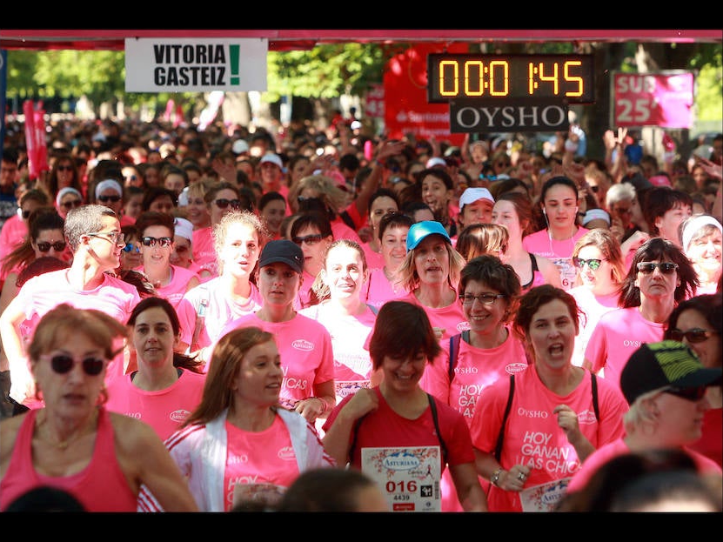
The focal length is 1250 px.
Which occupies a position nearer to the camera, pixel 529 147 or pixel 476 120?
pixel 476 120

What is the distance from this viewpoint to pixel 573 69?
29.8 ft

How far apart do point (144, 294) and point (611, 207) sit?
5.51m

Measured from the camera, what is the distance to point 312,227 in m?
8.52

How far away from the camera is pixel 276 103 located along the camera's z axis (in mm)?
56936

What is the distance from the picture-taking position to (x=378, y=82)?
29.6m

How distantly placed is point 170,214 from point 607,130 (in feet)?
30.2

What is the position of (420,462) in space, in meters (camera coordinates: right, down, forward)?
(0.25, 0.80, 5.23)

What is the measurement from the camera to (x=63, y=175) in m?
13.5

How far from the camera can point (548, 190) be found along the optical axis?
938 centimetres

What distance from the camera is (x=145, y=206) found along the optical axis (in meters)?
11.0

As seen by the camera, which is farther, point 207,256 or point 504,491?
point 207,256

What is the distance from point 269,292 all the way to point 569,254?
3.23 m

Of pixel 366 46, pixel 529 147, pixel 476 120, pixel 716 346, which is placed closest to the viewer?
pixel 716 346

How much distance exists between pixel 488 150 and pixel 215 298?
18.7m

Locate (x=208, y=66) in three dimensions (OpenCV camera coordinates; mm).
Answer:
(-1137, -1518, 9296)

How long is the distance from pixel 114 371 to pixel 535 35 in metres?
3.85

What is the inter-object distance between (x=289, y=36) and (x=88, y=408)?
16.5 feet

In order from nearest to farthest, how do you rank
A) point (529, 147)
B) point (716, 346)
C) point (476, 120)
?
point (716, 346) → point (476, 120) → point (529, 147)

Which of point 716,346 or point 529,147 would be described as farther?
point 529,147

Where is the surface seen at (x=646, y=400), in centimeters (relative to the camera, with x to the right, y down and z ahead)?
(103, 47, 450)

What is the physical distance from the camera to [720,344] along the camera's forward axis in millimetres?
5286

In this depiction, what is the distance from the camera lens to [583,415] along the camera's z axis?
5.40 meters
